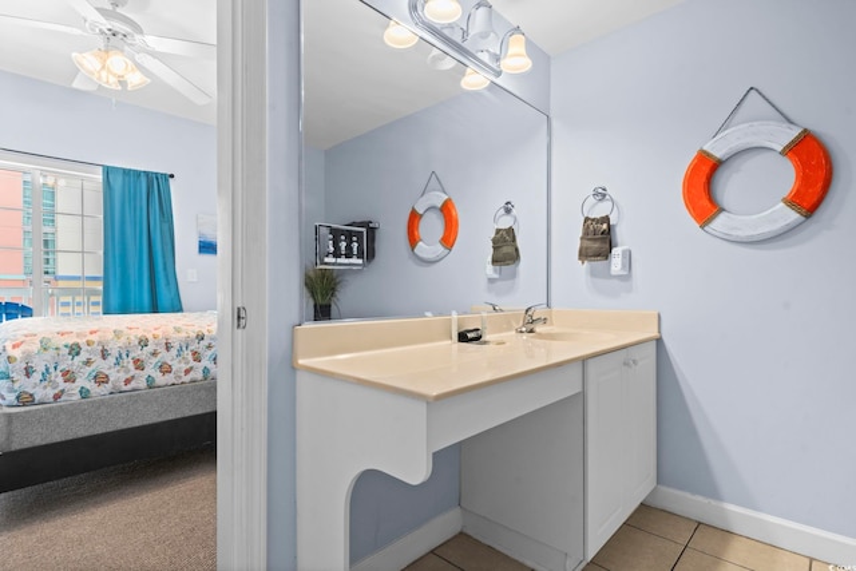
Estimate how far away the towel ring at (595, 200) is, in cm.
226.9
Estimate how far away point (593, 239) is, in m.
2.227
